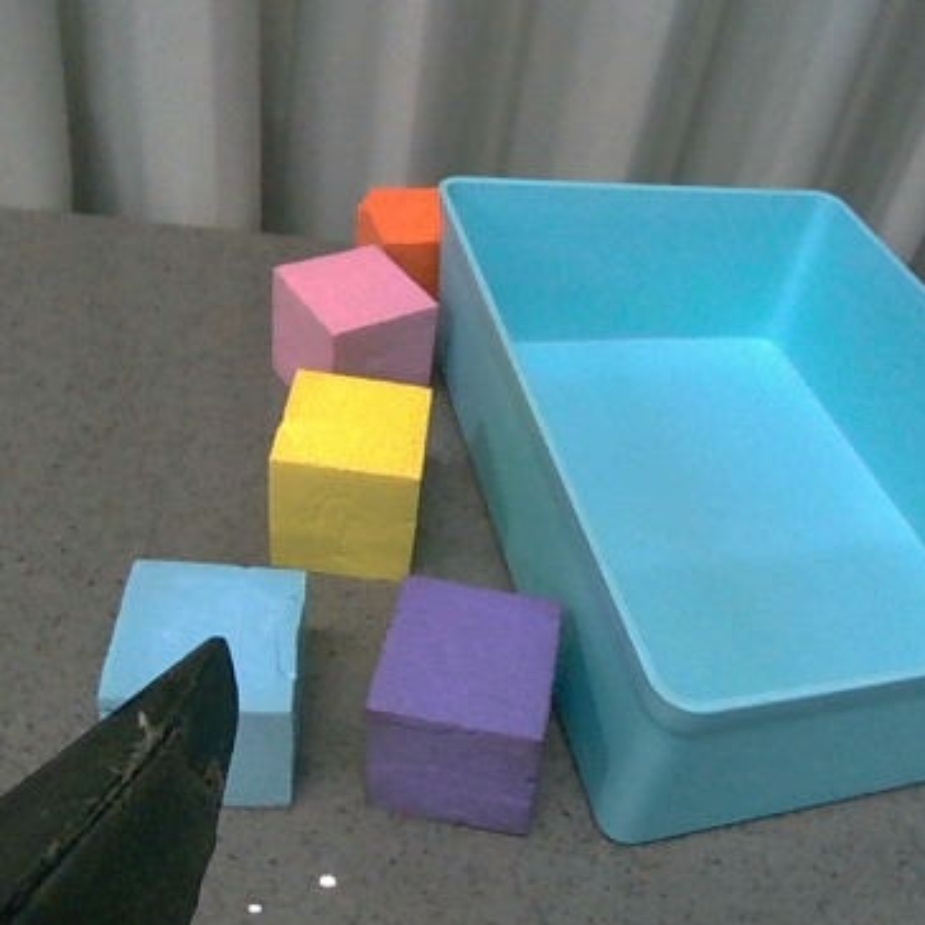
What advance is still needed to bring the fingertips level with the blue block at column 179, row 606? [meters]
0.19 meters
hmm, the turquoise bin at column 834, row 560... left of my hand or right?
right
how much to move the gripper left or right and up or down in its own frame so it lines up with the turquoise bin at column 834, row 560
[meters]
0.13 meters right / 0.23 meters down
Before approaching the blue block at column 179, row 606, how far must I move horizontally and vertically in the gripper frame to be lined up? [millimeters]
131 millimeters left / 145 millimeters down
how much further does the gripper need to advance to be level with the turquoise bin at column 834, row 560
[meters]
0.32 meters
